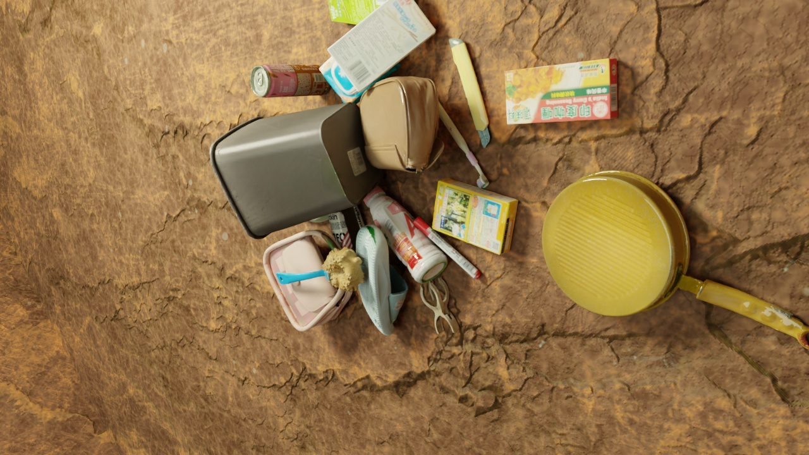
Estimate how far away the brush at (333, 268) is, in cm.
108.7
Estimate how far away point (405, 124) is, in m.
0.877
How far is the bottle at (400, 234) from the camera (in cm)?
102.5
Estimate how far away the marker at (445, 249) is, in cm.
97.6
